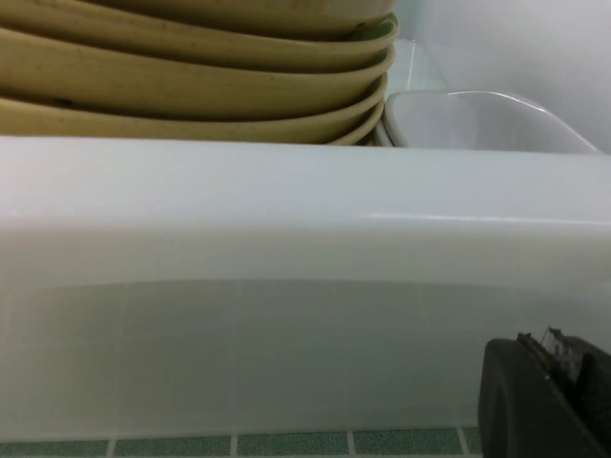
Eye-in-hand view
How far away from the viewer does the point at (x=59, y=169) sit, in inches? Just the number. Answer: 4.7
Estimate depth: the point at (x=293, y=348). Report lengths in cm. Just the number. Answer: 15.8
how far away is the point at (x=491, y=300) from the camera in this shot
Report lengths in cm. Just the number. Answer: 14.4
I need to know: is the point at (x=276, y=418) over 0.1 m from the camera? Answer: yes
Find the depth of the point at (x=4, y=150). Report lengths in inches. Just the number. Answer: 4.8
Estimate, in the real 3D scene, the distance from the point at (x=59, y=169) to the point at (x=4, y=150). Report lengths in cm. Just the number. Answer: 1.4
